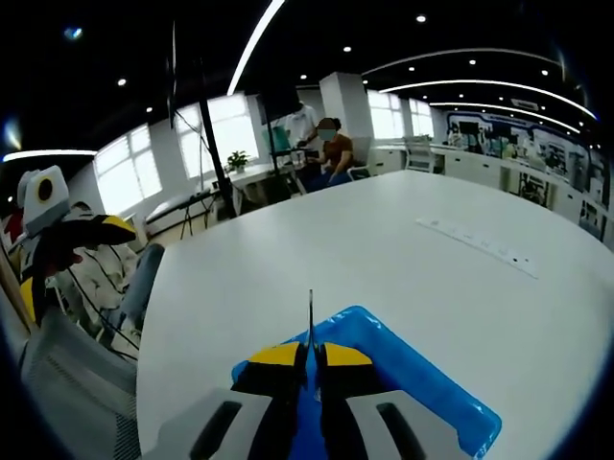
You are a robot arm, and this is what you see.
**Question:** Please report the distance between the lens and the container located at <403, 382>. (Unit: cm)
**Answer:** Looks like 12.3 cm.

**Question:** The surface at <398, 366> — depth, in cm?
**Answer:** Roughly 12.7 cm.

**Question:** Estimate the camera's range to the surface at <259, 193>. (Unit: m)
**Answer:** Roughly 2.723 m.

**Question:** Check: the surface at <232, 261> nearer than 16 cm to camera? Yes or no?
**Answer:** No.

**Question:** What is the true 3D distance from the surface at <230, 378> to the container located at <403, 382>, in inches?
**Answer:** About 6.5 in.

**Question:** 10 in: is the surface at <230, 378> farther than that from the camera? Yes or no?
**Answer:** No.

